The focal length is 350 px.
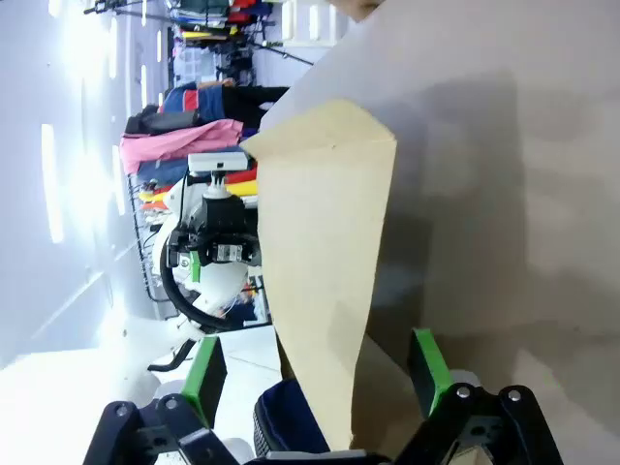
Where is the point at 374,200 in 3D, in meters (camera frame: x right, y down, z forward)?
(0.024, -0.015, 0.130)

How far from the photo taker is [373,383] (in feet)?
0.811

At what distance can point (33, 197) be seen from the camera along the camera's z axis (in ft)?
7.366

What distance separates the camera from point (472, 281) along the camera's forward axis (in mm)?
177

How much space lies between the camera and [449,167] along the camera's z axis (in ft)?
0.594

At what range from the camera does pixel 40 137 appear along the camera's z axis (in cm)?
235.7

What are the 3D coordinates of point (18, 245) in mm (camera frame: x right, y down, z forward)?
(-2170, 44, 1971)

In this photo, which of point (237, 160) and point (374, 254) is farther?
point (237, 160)

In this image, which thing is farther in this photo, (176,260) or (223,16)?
(223,16)

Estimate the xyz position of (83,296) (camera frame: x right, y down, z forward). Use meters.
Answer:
(-2.336, 0.590, 3.069)

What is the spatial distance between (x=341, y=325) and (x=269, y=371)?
180.3 cm

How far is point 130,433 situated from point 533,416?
131 mm

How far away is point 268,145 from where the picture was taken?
269mm

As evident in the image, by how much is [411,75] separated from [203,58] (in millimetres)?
7655

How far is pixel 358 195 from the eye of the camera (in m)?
0.142

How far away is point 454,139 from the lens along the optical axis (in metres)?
0.172

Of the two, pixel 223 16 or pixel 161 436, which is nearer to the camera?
pixel 161 436

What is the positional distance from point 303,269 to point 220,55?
23.692ft

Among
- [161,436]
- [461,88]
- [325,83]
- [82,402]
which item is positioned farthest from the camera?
[82,402]

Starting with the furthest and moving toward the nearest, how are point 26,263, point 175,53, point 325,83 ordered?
point 175,53 > point 26,263 > point 325,83

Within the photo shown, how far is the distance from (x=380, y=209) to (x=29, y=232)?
9.955 ft

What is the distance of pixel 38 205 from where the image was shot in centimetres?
233.3

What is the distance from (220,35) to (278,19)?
32.73 inches
